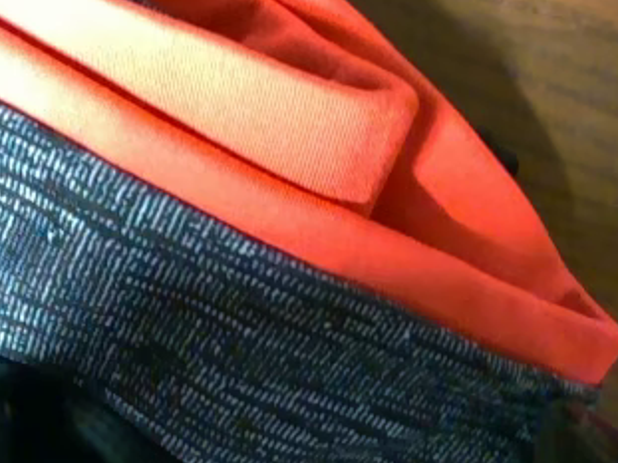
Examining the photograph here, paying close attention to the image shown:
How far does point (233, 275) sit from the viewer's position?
94mm

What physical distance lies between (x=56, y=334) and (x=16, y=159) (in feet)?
0.09

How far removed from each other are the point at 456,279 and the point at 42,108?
0.07 metres

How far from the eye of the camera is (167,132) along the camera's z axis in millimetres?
91

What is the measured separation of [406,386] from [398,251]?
2.1cm

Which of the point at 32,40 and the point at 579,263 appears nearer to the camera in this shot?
the point at 32,40

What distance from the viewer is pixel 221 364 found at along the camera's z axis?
0.320 feet

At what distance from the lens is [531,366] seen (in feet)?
0.31

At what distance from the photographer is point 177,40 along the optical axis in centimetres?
9.0

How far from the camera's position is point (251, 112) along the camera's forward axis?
0.299 ft

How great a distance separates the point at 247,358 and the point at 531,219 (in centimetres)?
4.7

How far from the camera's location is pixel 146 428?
103 mm

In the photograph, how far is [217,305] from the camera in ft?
0.31

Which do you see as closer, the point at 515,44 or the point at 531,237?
the point at 531,237

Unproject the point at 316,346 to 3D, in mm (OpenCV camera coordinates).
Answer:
(1, 17, 95)

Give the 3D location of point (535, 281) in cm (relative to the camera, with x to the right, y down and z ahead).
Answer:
(3.4, 0.7, 9.8)

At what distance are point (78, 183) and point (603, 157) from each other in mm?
90

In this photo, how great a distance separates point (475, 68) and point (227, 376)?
0.236 ft

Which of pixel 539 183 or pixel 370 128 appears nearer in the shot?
pixel 370 128

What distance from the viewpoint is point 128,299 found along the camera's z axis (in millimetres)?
97

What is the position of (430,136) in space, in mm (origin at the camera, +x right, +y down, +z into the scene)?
(18, -14, 98)
